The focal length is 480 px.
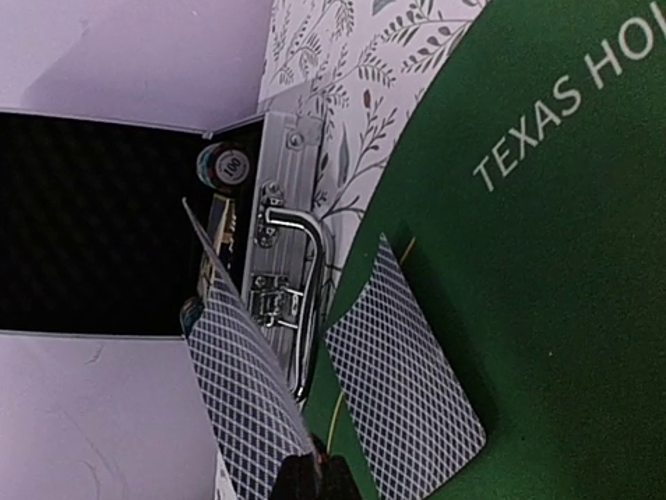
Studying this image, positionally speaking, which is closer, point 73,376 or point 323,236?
point 323,236

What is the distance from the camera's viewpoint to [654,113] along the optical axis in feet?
0.269

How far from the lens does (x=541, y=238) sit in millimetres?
112

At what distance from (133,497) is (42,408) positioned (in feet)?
0.507

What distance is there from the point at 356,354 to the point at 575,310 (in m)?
0.102

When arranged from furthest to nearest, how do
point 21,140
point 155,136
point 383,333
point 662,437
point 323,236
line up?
point 155,136, point 21,140, point 323,236, point 383,333, point 662,437

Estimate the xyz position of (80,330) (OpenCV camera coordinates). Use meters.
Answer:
(-0.233, 0.077, 0.395)

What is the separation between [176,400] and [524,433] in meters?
0.448

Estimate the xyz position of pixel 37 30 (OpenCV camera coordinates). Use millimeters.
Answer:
(-285, -212, 364)

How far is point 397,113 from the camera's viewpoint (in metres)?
0.186

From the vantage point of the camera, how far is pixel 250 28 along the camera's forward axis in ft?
1.466

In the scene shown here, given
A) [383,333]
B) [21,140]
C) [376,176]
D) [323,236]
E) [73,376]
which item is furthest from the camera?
[73,376]

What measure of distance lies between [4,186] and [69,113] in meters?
0.098

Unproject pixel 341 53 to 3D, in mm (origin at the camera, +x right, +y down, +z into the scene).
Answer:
(5, -105, 241)

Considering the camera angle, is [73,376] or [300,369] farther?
[73,376]

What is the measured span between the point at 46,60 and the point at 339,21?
312mm

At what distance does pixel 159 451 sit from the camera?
485 mm

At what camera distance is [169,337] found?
1.440ft

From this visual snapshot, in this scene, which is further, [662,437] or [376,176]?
[376,176]

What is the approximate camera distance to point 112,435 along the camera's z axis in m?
0.462

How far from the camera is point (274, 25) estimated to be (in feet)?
1.238

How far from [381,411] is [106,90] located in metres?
0.398

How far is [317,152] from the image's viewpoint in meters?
0.259
